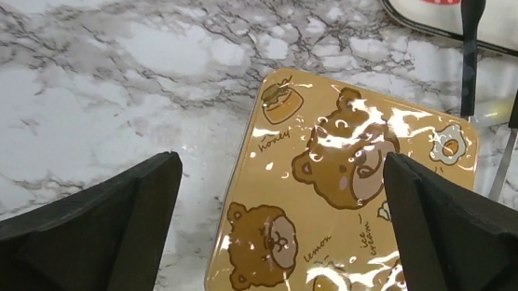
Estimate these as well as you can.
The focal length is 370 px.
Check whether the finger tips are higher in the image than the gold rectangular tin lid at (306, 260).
Yes.
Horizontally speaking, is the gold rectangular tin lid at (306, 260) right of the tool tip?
Yes.
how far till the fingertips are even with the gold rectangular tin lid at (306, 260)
About 6 mm.
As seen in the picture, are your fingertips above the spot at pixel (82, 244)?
Yes.
